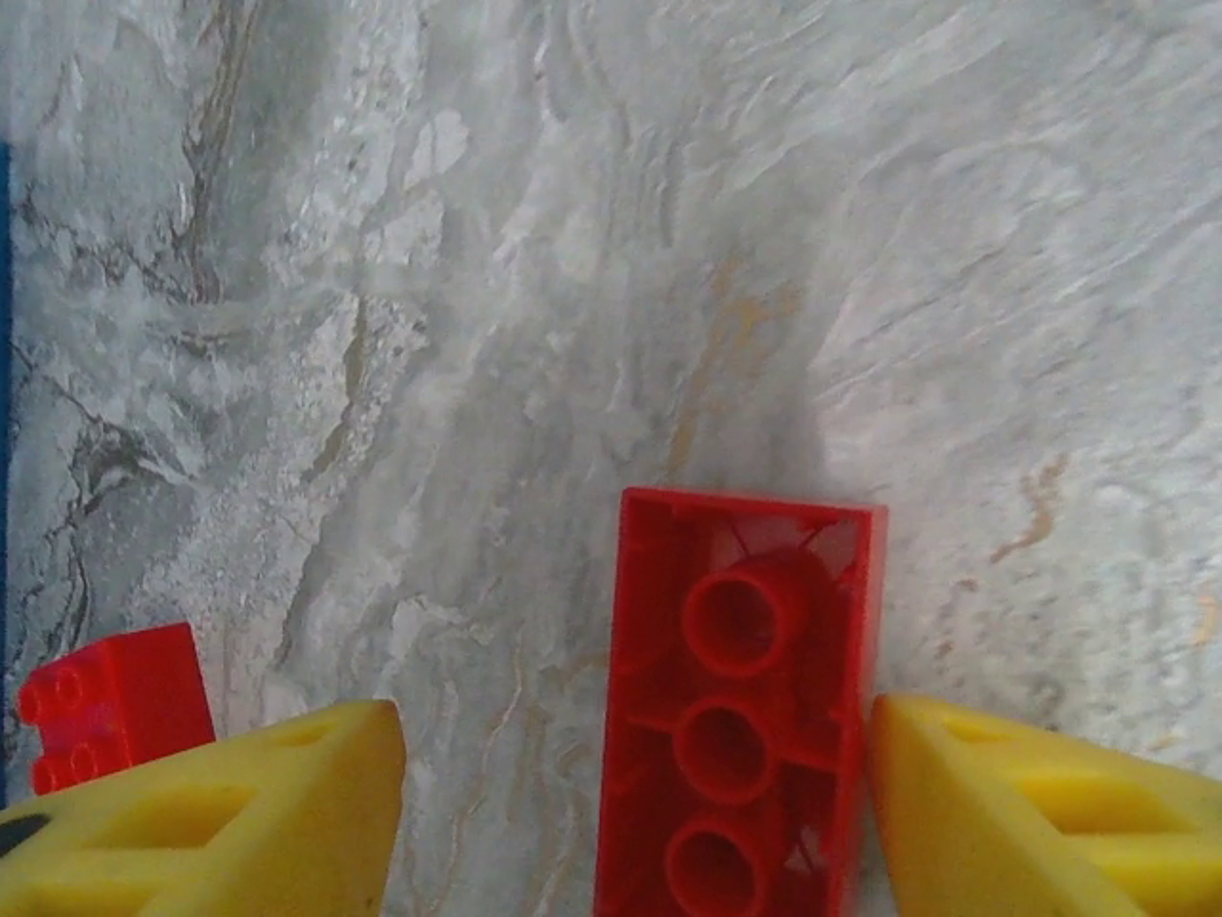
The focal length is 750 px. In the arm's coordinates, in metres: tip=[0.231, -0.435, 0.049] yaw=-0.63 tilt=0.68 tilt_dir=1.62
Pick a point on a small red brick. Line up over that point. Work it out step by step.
Small red brick: pixel (115, 707)
Spot straight below the gripper: (663, 722)
Gap right in the image ~ -0.124 m
Gap up in the image ~ -0.012 m
Image right, in the arm's axes = (cos(yaw), sin(yaw)) = (cos(-0.63), sin(-0.63)) = (0.808, -0.589)
Image up, in the arm's axes = (-sin(yaw), cos(yaw)) = (0.589, 0.808)
Move = gap right * image right + gap up * image up = -0.124 * (0.808, -0.589) + (-0.012) * (0.589, 0.808) = (-0.107, 0.063) m
New position = tip + move = (0.231, -0.435) + (-0.107, 0.063) = (0.124, -0.372) m
Length of the move = sqrt((-0.107)**2 + 0.063**2) = 0.124 m
Lined up before moving (within 0.02 m)? 0.124 >= 0.02, so no
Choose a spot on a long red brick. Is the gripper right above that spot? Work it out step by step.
Long red brick: pixel (736, 707)
Spot straight below the gripper: (663, 722)
Gap right in the image ~ 0.010 m
Gap up in the image ~ 0.003 m
Image right, in the arm's axes = (cos(yaw), sin(yaw)) = (cos(-0.63), sin(-0.63)) = (0.808, -0.589)
Image up, in the arm's axes = (-sin(yaw), cos(yaw)) = (0.589, 0.808)
Move = gap right * image right + gap up * image up = 0.010 * (0.808, -0.589) + 0.003 * (0.589, 0.808) = (0.010, -0.003) m
New position = tip + move = (0.231, -0.435) + (0.010, -0.003) = (0.241, -0.438) m
Length of the move = sqrt(0.010**2 + (-0.003)**2) = 0.010 m
Lined up (within 0.02 m)? 0.010 < 0.02, so yes
